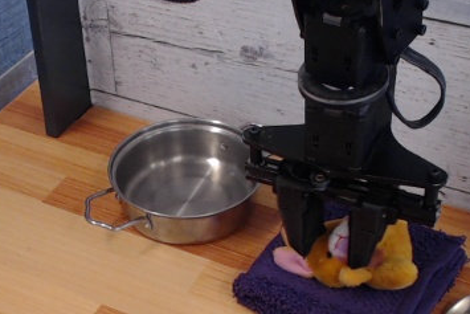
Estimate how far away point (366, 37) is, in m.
0.328
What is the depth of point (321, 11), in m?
0.332
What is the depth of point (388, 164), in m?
0.382
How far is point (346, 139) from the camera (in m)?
0.369
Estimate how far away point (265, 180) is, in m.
0.422
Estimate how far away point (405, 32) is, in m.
0.341
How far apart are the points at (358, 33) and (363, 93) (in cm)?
3.0
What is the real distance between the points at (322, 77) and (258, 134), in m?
0.063
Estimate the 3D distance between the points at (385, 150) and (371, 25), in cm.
7.7
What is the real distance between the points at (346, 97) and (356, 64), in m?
0.016
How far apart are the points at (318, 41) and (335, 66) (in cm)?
1.3
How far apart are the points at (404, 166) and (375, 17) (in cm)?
7.9
